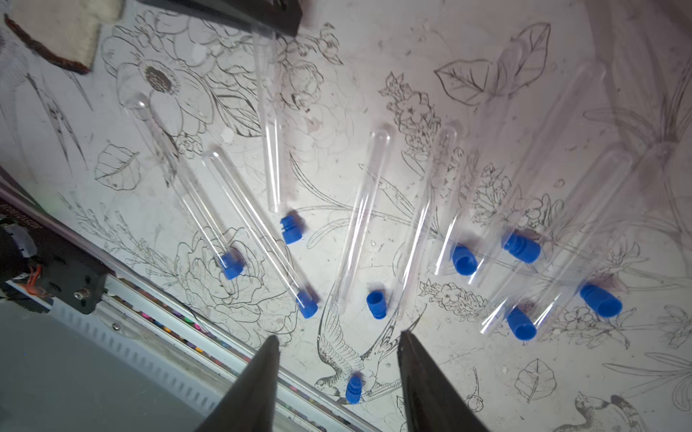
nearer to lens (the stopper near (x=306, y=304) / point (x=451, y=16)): point (x=451, y=16)
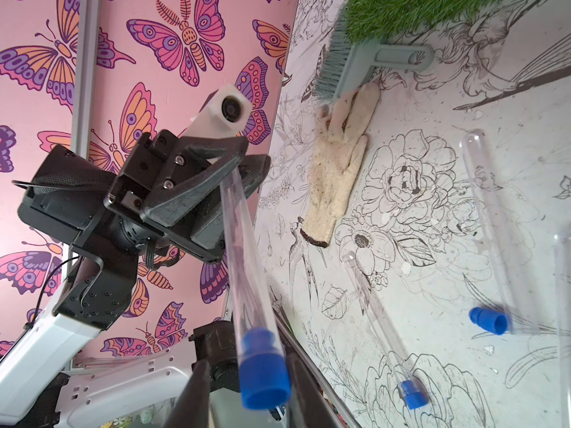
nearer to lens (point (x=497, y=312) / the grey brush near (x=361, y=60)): point (x=497, y=312)
